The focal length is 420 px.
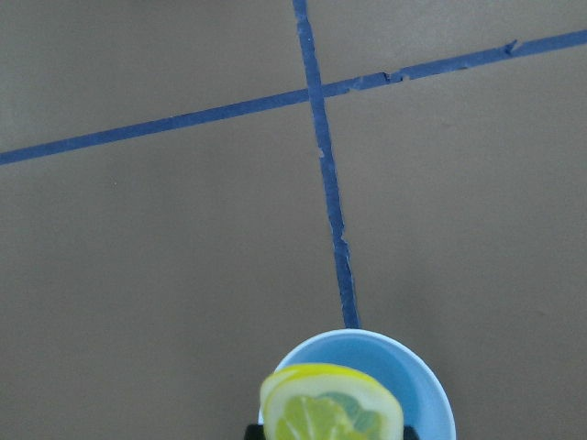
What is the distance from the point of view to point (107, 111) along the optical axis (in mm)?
319

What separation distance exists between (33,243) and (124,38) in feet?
0.56

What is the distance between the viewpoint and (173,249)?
0.29 metres

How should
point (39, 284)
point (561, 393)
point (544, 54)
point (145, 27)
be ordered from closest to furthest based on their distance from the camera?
point (561, 393)
point (544, 54)
point (39, 284)
point (145, 27)

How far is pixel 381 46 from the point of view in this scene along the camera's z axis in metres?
0.29

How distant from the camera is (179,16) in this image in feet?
1.07

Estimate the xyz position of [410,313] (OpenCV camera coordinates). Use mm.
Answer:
(69, 57, 254)

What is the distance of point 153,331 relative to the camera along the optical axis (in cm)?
27.7

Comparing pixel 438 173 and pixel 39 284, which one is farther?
pixel 39 284

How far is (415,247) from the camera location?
0.857 feet

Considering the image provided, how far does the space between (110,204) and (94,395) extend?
128 mm

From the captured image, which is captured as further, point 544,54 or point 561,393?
point 544,54

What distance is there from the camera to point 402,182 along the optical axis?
27.1 centimetres

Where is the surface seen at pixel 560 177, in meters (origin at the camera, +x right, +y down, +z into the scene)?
(0.161, -0.025, 0.256)

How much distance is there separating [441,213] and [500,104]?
0.267 ft

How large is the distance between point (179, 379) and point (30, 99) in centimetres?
24.6

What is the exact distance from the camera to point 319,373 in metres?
0.14

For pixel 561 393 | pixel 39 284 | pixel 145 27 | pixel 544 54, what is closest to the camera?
pixel 561 393

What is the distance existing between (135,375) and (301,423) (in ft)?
0.58

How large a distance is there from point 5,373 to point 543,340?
13.51 inches

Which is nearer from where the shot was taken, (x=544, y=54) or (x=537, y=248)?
(x=537, y=248)

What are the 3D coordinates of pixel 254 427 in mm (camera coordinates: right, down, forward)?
(-14, 75, 152)

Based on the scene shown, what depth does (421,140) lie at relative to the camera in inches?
10.81
